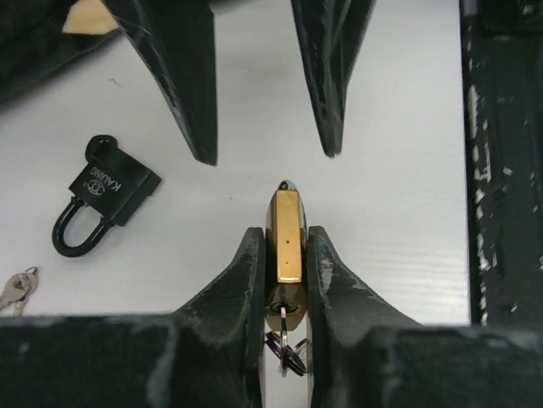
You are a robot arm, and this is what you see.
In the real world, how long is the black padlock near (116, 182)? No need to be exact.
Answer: about 0.09 meters
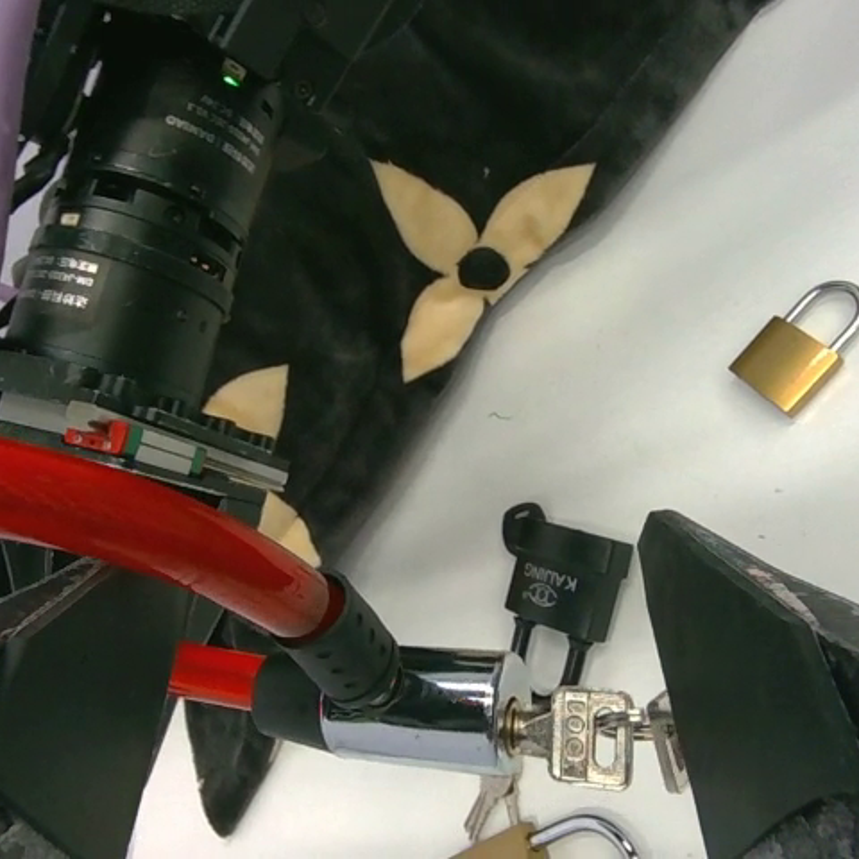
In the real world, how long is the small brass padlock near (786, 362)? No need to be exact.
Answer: about 0.06 meters
